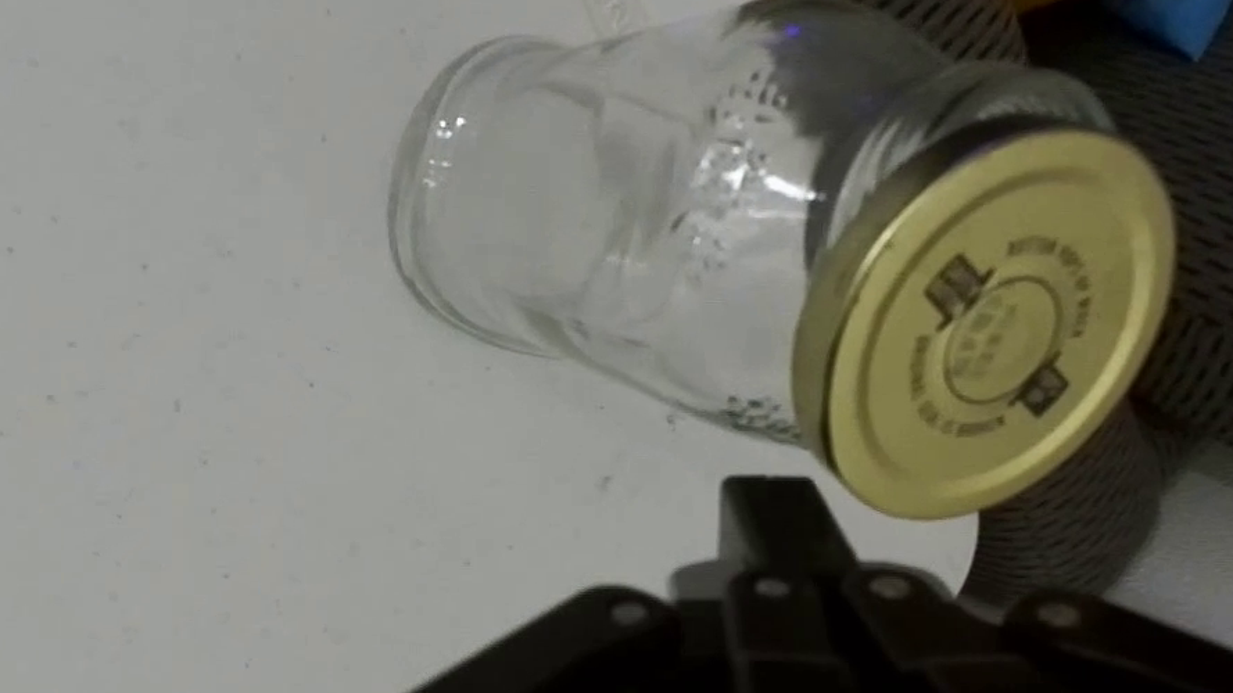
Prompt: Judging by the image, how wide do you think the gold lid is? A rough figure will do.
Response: 7 centimetres.

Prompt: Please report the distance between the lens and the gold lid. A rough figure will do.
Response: 15 centimetres.

